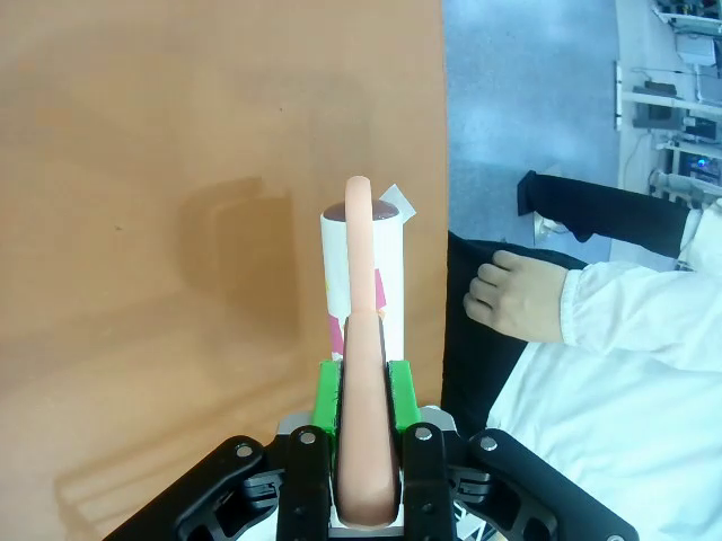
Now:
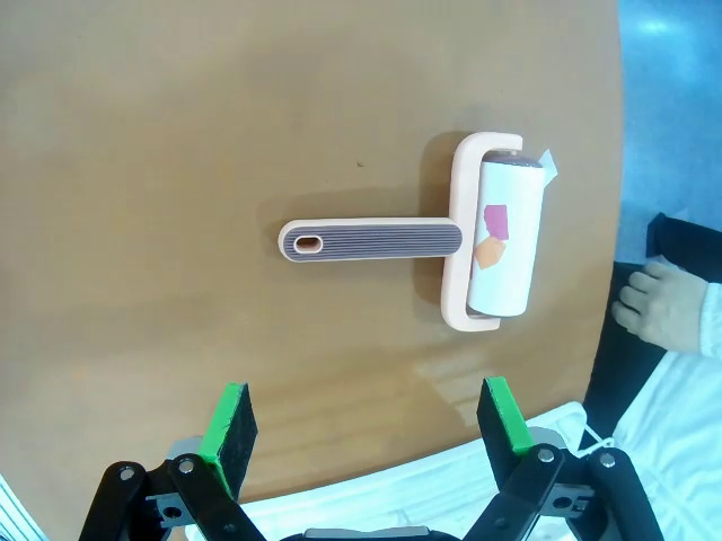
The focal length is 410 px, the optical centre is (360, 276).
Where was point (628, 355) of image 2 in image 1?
[488, 348]
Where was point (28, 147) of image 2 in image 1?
out of view
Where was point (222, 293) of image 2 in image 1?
[17, 383]
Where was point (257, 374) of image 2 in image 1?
[75, 451]
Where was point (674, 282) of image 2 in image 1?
[526, 273]
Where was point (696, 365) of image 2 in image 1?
[565, 350]
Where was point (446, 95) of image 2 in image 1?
[207, 125]
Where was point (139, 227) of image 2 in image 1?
out of view
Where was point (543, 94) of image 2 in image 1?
[336, 97]
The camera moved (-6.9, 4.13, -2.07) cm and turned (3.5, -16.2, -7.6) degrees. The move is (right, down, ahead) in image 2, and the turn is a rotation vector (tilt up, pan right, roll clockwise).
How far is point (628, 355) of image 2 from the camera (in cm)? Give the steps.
In image 1: (488, 348)
Lens distortion: too large to triangulate
Depth by eye ≈ 43.8 cm
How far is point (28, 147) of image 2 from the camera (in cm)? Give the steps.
In image 1: out of view, so can't triangulate
Depth by eye ≈ 17.5 cm
